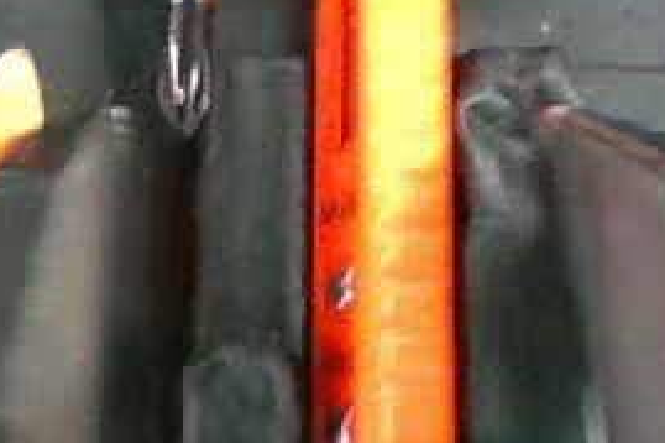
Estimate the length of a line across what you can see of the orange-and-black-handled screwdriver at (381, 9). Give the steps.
Physical size ≈ 1.5 cm
Edge pixels: (317, 9), (448, 9)
Size in pixels = 448 − 317 = 131 px
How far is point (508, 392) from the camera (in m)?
0.09
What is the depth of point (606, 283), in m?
0.08
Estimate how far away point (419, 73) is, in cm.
9.8
